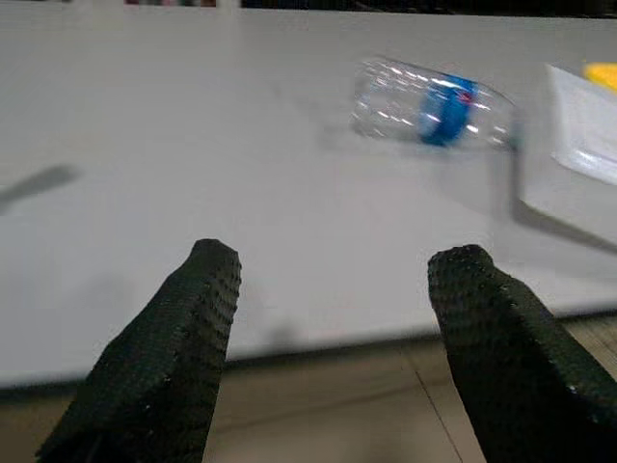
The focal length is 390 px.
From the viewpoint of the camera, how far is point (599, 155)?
0.218 metres

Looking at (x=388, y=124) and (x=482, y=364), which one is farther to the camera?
(x=388, y=124)

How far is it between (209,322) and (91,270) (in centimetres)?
13.7

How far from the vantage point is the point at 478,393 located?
76 millimetres

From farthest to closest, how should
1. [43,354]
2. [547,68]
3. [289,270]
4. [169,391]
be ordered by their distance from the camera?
[547,68]
[289,270]
[43,354]
[169,391]

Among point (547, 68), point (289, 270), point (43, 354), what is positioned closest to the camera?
point (43, 354)

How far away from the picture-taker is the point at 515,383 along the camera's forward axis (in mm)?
65

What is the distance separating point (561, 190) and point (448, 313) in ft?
0.551

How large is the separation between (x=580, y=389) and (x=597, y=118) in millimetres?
265

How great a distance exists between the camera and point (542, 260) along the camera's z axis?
218 millimetres

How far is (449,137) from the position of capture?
30.6 centimetres

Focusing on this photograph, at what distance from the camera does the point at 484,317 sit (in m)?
0.076

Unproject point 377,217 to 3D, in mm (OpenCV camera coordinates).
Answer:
(42, -5, 236)

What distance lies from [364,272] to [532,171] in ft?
0.396

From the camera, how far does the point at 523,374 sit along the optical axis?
2.50 inches

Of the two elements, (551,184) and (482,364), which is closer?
(482,364)

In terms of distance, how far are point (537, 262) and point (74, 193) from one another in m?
0.269

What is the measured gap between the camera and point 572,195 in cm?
21.4

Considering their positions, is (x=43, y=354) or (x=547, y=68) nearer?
(x=43, y=354)

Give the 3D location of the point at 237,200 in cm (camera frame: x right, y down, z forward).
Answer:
(-4.3, -1.5, 23.7)

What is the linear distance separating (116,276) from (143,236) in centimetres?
2.9

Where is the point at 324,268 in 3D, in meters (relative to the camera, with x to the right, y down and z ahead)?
(0.008, 0.022, 0.199)

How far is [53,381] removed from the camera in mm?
146
